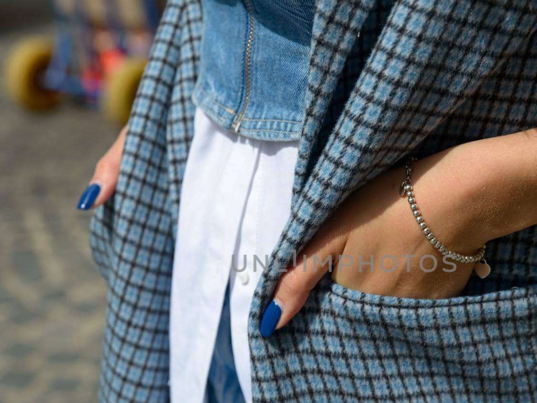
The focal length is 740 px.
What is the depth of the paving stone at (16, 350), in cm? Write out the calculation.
Edges: (4, 359), (34, 351)
True size ≈ 12.0 cm
Apparent size = √((34 − 4)² + (359 − 351)²) = 31 px
Depth = focal length × true size ÷ apparent size = 740 × 12.0 ÷ 31 = 286.5 cm
